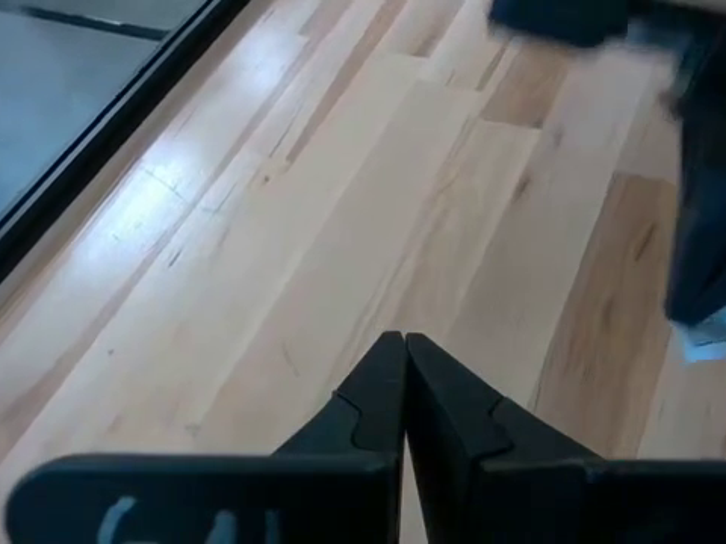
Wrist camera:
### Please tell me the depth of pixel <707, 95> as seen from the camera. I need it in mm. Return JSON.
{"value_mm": 139}

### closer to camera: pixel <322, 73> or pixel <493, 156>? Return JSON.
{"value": "pixel <493, 156>"}

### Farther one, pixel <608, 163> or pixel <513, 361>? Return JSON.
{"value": "pixel <608, 163>"}

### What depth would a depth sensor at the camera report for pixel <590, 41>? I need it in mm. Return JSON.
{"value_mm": 136}

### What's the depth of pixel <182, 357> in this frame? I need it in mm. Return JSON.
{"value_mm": 257}

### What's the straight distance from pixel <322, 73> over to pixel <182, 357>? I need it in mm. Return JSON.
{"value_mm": 220}

